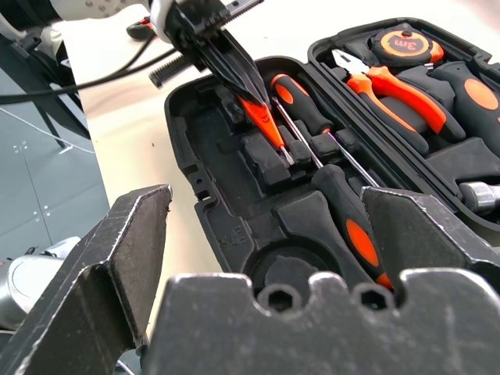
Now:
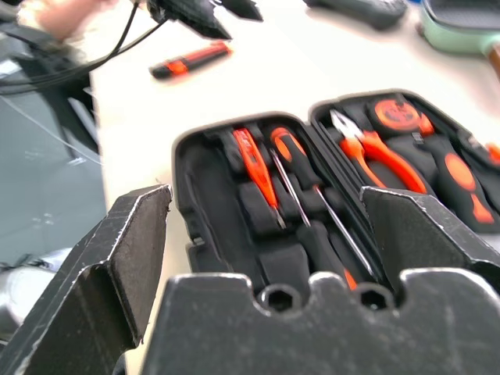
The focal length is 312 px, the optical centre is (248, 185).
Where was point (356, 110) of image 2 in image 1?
[360, 46]
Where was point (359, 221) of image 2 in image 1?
[378, 159]
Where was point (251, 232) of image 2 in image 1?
[262, 184]
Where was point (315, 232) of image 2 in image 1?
[332, 177]
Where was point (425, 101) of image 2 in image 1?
[434, 26]
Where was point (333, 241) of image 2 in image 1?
[353, 183]
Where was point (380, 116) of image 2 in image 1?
[387, 49]
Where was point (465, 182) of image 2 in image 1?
[489, 105]
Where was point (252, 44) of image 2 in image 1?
out of view
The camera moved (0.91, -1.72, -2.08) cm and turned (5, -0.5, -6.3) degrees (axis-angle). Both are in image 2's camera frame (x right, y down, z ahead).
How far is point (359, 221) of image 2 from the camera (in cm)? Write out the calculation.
Match in image 1: (378, 159)
Lens distortion: small
Without the rotation = (378, 159) rotated by (-5, 0.5, 6.3) degrees = (382, 201)
Disparity in x = 382 - 359 = 23 px
Pixels from centre = 382 - 248 = 134 px
Depth = (focal length * move right - pixels from centre * move ahead) / disparity = (312 * 0.91 - 134 * (-2.08)) / 23 = (283.92 - (-278.72)) / 23 = 562.64 / 23 = 24.5 cm
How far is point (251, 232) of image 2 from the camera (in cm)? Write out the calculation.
Match in image 1: (262, 184)
Lens distortion: small
Without the rotation = (262, 184) rotated by (-5, 0.5, 6.3) degrees = (263, 213)
Disparity in y = 213 - 232 = -19 px
Pixels from centre = 213 - 185 = 28 px
Depth = (focal length * move down - pixels from centre * move ahead) / disparity = (312 * (-1.72) - 28 * (-2.08)) / (-19) = (-536.64 - (-58.24)) / (-19) = -478.4 / (-19) = 25.2 cm
